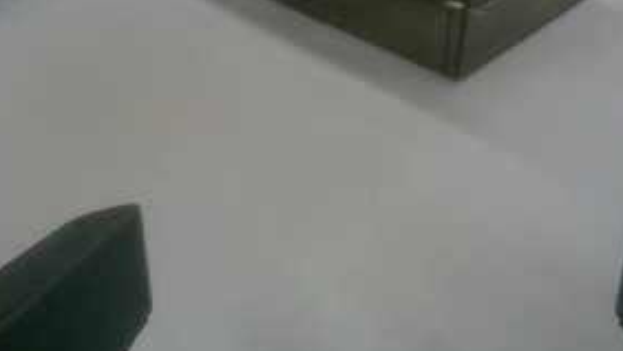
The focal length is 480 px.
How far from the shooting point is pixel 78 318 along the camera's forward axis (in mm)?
70

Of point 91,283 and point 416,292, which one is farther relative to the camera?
point 416,292

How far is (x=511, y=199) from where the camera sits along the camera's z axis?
6.71 inches

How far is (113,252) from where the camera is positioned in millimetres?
79

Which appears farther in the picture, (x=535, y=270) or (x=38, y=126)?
(x=38, y=126)

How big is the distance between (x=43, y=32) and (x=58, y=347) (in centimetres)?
29.4

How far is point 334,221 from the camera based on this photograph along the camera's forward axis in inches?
6.74

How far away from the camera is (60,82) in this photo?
0.844 ft

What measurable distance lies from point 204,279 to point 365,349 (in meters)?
0.057

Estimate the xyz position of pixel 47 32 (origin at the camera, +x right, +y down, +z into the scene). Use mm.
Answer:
(-162, -88, 304)

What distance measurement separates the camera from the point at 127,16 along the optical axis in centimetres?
31.3

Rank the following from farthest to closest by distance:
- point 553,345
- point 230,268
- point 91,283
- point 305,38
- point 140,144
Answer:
point 305,38, point 140,144, point 230,268, point 553,345, point 91,283

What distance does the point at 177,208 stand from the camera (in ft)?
0.599

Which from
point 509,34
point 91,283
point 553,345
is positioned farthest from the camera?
point 509,34

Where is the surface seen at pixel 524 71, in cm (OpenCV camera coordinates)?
(10.5, -5.1, 23.1)

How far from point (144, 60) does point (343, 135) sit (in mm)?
130

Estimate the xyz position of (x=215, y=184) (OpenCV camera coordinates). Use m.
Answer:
(-0.037, 0.004, 0.191)

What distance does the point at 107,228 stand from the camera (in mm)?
79

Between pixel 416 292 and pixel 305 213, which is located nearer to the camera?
pixel 416 292

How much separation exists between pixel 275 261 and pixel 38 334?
102mm

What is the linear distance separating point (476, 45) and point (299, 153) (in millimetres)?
100

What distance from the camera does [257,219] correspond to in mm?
175
